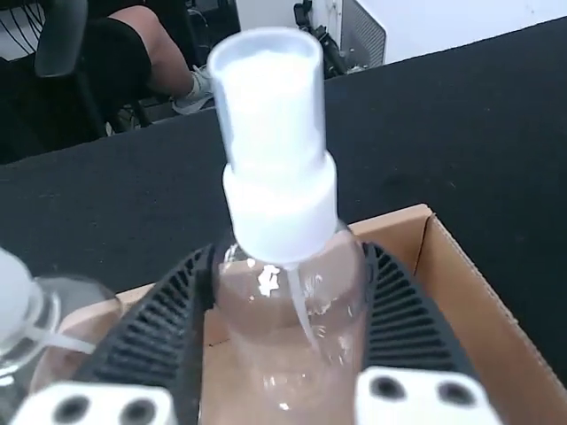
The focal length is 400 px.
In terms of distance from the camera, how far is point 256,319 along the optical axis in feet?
0.36

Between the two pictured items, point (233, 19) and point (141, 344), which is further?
point (233, 19)

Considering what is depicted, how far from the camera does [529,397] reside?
0.12m

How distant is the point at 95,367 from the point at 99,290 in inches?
1.20

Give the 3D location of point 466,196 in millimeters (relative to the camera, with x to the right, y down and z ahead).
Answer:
(102, -6, 219)

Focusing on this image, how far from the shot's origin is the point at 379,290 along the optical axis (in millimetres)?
107

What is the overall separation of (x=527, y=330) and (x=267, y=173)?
14.9 cm

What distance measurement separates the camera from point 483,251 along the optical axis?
197 millimetres

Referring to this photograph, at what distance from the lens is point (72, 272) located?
0.724ft

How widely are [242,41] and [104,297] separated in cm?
7.7

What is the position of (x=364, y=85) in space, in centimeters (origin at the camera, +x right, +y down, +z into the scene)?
(6.3, -8.8, 29.0)

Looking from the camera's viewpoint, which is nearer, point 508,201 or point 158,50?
point 508,201

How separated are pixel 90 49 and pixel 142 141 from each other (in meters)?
0.62

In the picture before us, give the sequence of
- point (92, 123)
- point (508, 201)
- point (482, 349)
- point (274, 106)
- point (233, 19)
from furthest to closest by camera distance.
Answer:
1. point (233, 19)
2. point (92, 123)
3. point (508, 201)
4. point (482, 349)
5. point (274, 106)

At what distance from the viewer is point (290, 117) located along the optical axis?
3.16 inches

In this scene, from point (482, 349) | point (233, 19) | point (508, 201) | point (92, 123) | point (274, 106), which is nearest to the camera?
point (274, 106)

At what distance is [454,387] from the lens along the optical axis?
0.08 meters

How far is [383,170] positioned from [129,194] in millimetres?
156

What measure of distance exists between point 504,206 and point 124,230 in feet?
0.69

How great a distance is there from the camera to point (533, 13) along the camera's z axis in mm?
511

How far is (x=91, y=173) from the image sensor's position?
0.888 feet

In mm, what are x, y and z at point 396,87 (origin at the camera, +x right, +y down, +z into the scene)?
(84, -85, 284)

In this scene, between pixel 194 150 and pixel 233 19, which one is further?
pixel 233 19
